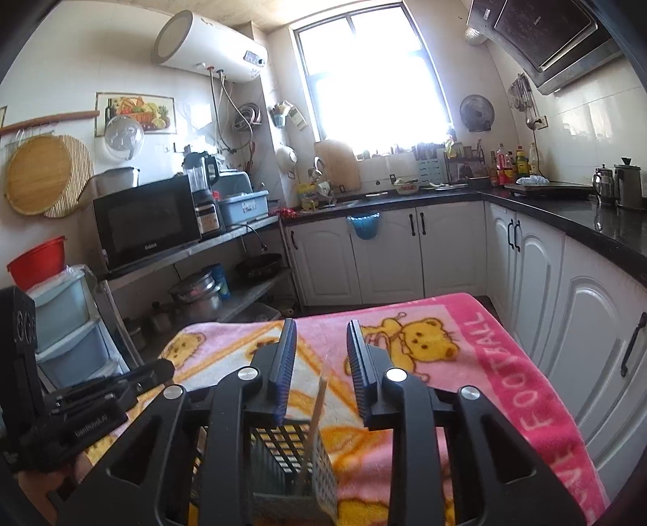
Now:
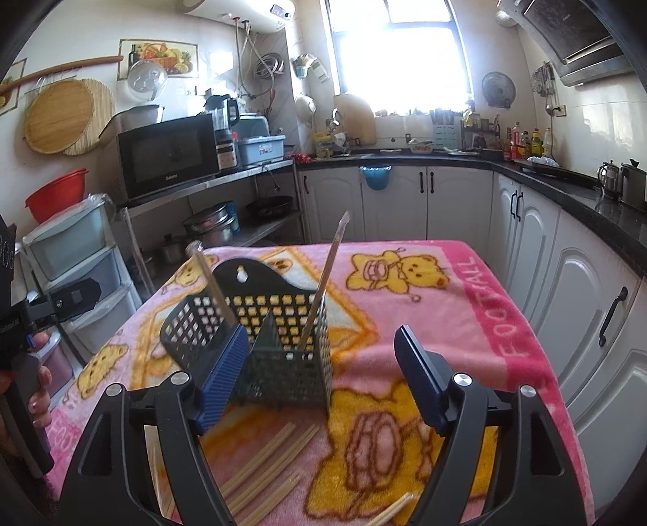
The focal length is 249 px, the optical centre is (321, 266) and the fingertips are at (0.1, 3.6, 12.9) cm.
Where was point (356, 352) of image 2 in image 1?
[363, 457]
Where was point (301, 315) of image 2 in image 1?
[295, 441]
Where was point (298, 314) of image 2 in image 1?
[291, 440]
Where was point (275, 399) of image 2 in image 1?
[276, 517]
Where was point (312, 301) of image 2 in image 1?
[306, 430]
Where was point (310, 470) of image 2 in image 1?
out of view
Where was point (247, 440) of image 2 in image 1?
out of view
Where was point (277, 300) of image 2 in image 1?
[264, 430]
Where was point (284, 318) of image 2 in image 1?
[274, 443]
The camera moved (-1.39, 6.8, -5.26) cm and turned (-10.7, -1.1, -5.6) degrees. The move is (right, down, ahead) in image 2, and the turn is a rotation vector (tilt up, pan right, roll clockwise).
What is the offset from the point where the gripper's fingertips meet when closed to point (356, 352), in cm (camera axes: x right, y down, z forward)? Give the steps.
In image 1: (363, 457)
Lens distortion: too large to triangulate
Depth by eye ≈ 31.6 cm
Right of the camera ≈ 4.8 cm
Down from the camera ≈ 11.5 cm
Offset = (right, down, depth) - fingertips = (4.8, 11.5, 31.6) - (0.1, 3.6, 12.9) = (4.7, 7.9, 18.7) cm
Would the fingertips close on that exact spot? no
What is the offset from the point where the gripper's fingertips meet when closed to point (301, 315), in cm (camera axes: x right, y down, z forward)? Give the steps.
In image 1: (295, 441)
Lens distortion: too large to triangulate
Depth by eye ≈ 27.1 cm
Right of the camera = (x - centre x) * depth / focal length = (301 - 321) * 27.1 / 249 = -2.2 cm
Down from the camera = (y - centre y) * depth / focal length = (315 - 266) * 27.1 / 249 = 5.3 cm
Offset = (right, down, depth) - fingertips = (-2.2, 5.3, 27.1) - (0.1, 3.6, 12.9) = (-2.3, 1.7, 14.2) cm
Would the fingertips close on that exact spot? no
